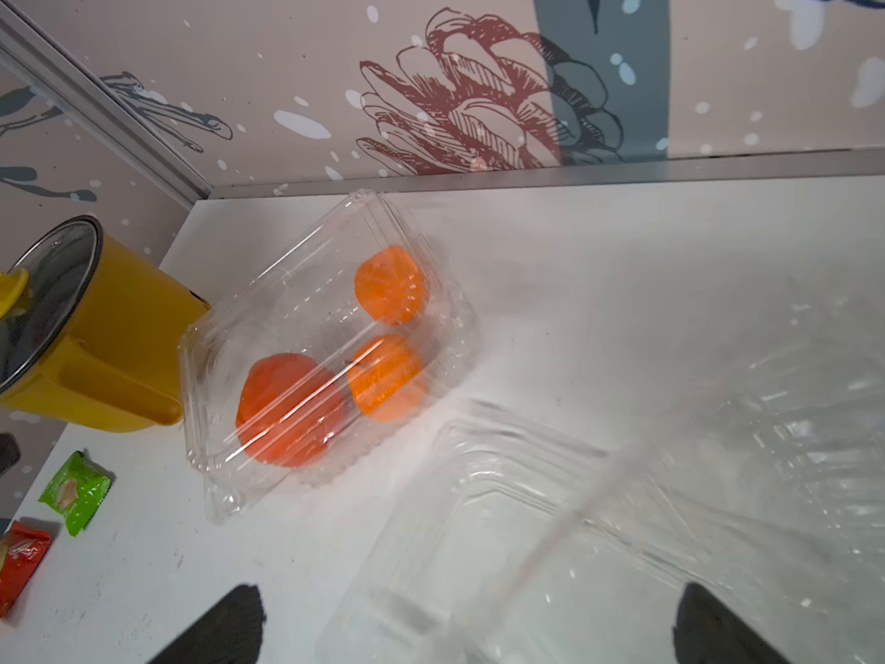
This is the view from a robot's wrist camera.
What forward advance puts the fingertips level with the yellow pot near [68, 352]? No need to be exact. 22 cm.
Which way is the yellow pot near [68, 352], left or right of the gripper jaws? Left.
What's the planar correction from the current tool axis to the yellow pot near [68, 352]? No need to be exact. Left by 30 cm; down by 4 cm.
